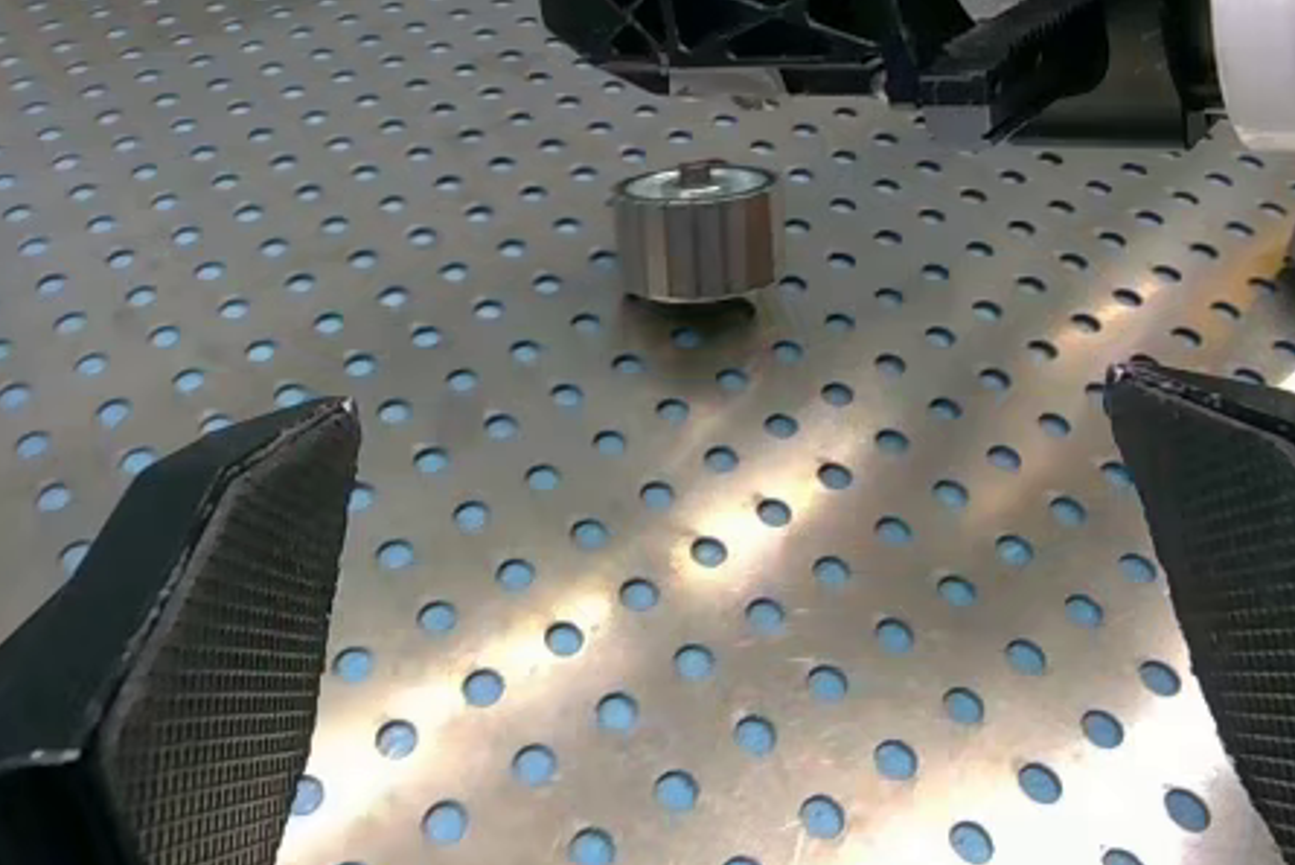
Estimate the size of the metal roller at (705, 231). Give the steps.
Real span ~ 3.7 cm
Edges: (618, 231), (778, 231)
Span in pixels = 778 - 618 = 160 px
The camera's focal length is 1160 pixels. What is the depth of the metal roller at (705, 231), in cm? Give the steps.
Distance = focal length * real span / span in pixels = 1160 * 3.7 / 160 = 26.8 cm
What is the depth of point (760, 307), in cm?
27.5
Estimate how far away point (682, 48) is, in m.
0.21
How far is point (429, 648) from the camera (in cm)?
20.5
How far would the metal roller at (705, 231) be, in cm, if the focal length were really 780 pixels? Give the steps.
Distance = focal length * real span / span in pixels = 780 * 3.7 / 160 = 18.0 cm
